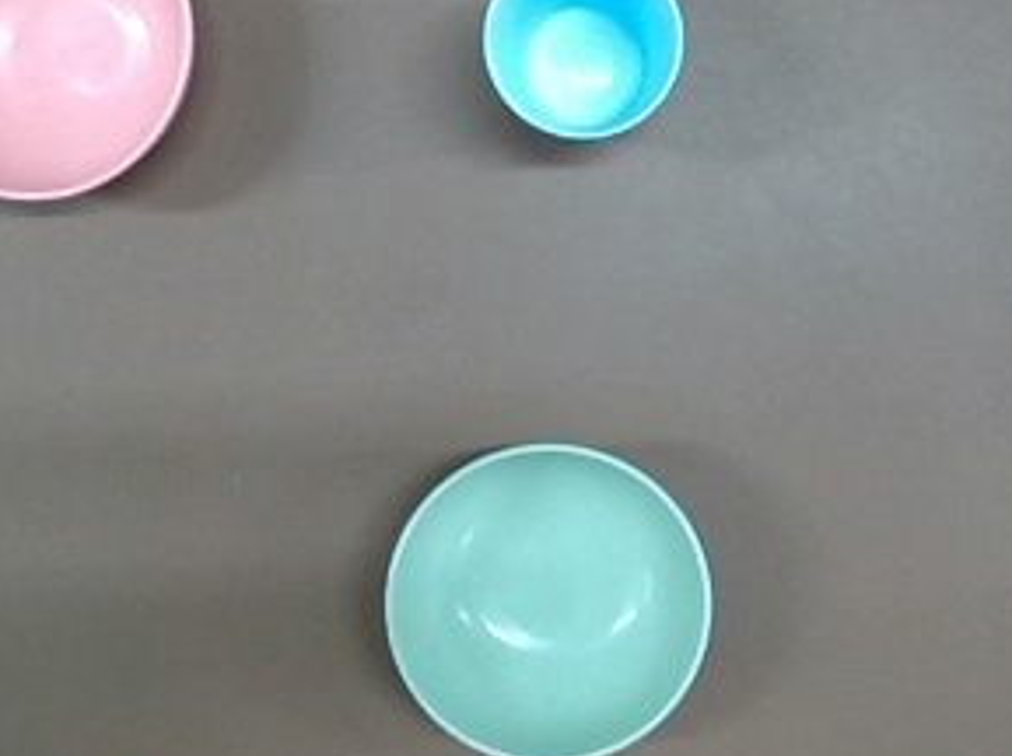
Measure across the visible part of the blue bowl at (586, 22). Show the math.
True size ≈ 8.1 cm
Opposite edges: (484, 40), (681, 40)
Size in the image = 681 − 484 = 197 px
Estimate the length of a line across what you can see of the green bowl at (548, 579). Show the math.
True size ≈ 13.9 cm
Opposite edges: (386, 605), (709, 605)
Size in the image = 709 − 386 = 323 px
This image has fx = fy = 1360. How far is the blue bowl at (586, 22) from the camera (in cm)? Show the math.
Distance = focal length × true size ÷ size in the image = 1360 × 8.1 ÷ 197 = 55.9 cm
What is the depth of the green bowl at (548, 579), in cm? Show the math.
Distance = focal length × true size ÷ size in the image = 1360 × 13.9 ÷ 323 = 58.5 cm
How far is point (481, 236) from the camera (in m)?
0.61
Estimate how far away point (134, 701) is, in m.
0.61
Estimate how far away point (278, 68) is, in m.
0.60
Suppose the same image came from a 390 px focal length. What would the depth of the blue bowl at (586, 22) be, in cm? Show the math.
Distance = focal length × true size ÷ size in the image = 390 × 8.1 ÷ 197 = 16.0 cm
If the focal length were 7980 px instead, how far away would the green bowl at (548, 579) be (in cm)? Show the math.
Distance = focal length × true size ÷ size in the image = 7980 × 13.9 ÷ 323 = 343.4 cm
